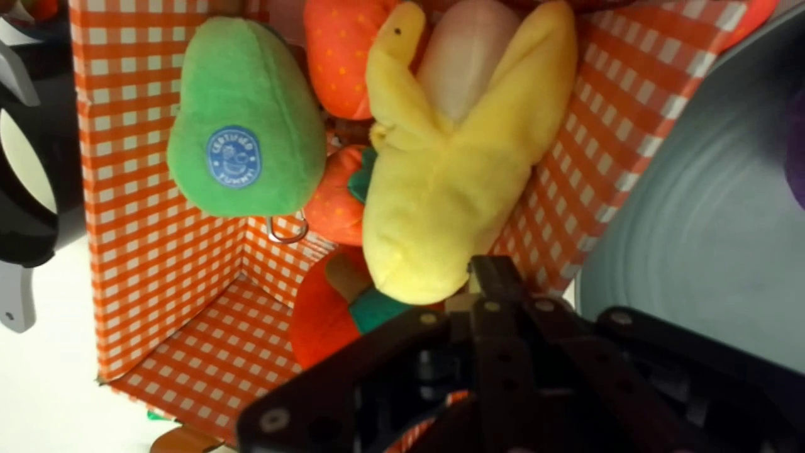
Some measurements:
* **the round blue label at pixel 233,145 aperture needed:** 2.2 cm
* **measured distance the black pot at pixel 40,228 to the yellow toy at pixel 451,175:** 27.4 cm
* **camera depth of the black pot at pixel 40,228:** 29.1 cm
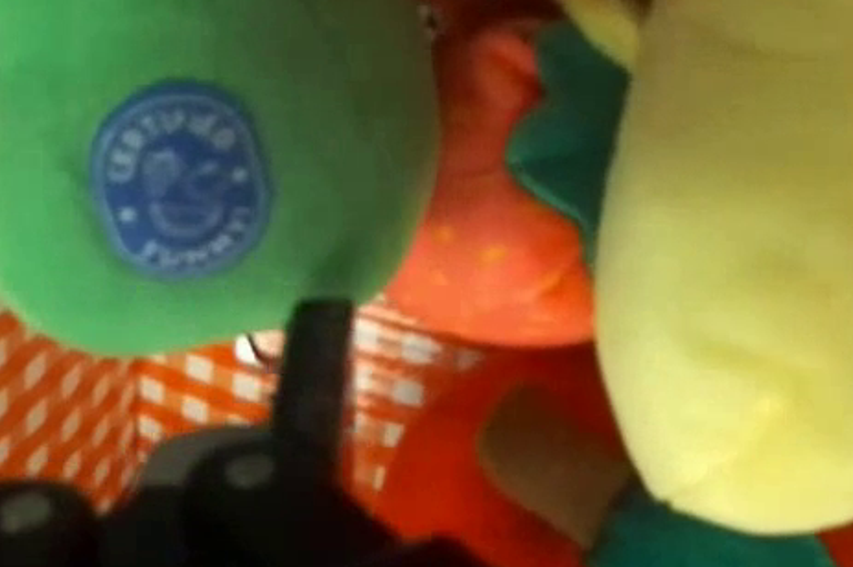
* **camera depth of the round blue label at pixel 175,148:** 15.7 cm
